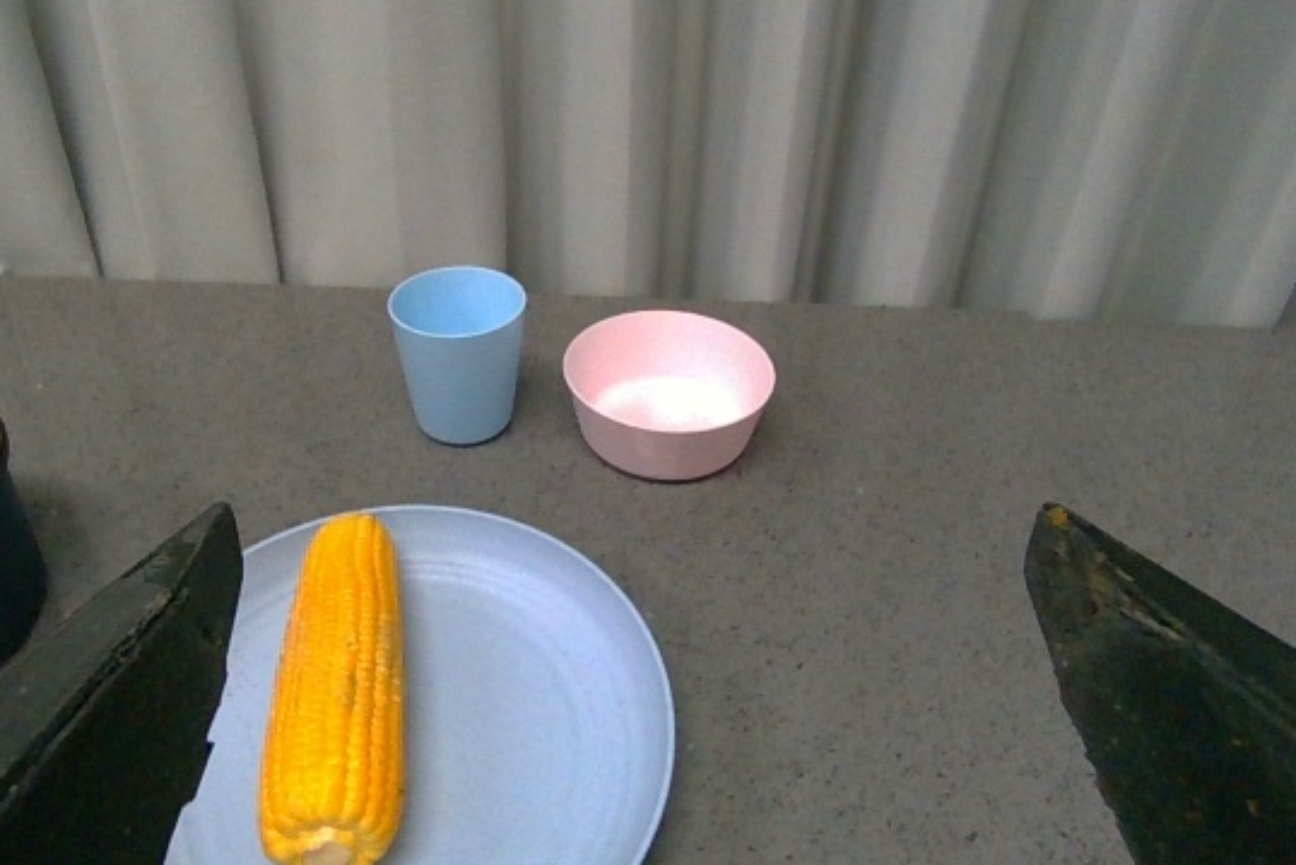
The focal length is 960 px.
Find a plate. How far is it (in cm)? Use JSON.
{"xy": [535, 690], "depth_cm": 40.9}
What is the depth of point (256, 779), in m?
0.37
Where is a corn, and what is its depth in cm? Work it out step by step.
Position in the image: (338, 690)
Edges: (275, 695), (405, 695)
Apparent size = 405 - 275 = 130 px
Physical size ≈ 4.9 cm
Distance from the camera = focal length * physical size / apparent size = 960 * 4.9 / 130 = 36.2 cm
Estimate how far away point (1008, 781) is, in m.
0.38
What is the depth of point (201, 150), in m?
0.68
